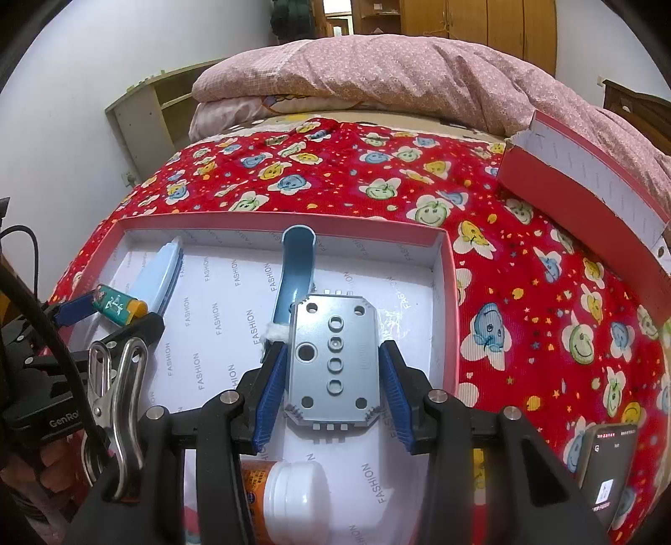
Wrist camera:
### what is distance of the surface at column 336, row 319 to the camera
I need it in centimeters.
12.2cm

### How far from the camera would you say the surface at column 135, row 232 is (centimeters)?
18.7cm

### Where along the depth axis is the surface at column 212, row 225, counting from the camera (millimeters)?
166mm

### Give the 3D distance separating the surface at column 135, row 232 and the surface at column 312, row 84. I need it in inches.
19.0in

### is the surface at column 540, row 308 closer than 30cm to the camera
Yep

